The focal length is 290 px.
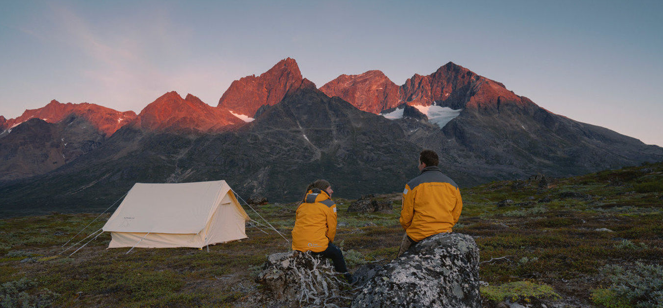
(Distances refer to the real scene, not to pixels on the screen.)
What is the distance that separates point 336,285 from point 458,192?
4.26 metres

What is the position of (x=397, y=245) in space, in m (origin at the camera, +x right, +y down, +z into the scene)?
(3.30, 4.59, 14.59)

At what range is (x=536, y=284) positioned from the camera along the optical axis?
7.08 metres

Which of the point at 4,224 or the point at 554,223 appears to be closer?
the point at 554,223

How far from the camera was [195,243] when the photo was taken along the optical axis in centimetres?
1875

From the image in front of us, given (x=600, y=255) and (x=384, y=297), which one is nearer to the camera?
(x=384, y=297)

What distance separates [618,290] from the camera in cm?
589

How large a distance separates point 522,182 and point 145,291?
66.1 meters

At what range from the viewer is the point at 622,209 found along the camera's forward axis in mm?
20514

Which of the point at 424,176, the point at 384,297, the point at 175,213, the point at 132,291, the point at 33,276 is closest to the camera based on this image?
the point at 384,297

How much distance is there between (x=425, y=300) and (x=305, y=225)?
3989mm

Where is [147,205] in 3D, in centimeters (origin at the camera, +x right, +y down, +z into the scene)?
(-1295, 367, 2028)

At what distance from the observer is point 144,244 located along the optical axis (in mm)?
19349

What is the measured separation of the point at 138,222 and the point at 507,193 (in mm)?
53810

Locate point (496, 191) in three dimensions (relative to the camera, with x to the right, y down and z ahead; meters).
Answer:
(32.38, 7.43, 57.39)

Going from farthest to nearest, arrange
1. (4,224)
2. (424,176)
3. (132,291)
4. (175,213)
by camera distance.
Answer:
(4,224)
(175,213)
(132,291)
(424,176)

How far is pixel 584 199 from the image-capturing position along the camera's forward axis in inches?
1225

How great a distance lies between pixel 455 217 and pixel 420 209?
98 cm

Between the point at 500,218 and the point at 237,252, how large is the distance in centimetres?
2000

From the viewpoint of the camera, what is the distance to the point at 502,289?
22.9 ft

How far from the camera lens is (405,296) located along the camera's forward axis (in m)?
4.90

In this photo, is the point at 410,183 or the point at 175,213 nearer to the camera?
the point at 410,183

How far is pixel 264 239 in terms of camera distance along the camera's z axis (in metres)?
21.3
